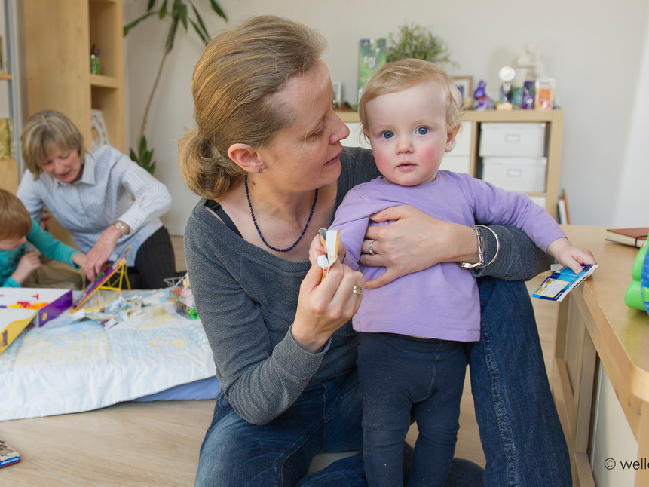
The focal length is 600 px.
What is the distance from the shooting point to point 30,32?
3455mm

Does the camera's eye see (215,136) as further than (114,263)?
No

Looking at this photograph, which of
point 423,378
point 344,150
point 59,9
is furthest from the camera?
point 59,9

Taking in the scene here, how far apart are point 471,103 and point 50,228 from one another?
2683 millimetres

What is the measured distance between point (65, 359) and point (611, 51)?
359cm

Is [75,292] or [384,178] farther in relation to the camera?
[75,292]

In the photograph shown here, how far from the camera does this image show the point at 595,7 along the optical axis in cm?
378

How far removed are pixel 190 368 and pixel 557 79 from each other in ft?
10.4

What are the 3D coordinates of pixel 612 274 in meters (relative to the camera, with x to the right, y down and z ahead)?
(0.46, 0.05, 1.01)

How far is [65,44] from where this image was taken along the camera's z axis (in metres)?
3.38

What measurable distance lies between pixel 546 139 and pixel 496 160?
12.9 inches

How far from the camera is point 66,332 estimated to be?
6.15ft

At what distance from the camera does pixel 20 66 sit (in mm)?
3629

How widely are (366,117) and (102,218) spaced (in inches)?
68.8

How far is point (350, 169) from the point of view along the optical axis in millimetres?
1243

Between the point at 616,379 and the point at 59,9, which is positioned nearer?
the point at 616,379

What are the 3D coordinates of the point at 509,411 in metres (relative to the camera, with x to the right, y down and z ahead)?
(0.29, 0.26, 0.97)

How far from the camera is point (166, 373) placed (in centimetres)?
169

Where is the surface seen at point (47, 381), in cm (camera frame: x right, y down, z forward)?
(-77, 38, 161)

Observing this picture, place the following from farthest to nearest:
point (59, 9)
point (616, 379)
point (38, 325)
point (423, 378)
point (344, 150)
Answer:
point (59, 9) → point (38, 325) → point (344, 150) → point (423, 378) → point (616, 379)

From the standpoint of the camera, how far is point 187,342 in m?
1.84

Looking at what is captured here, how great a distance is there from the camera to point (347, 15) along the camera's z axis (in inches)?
168

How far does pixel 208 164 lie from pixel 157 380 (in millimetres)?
830
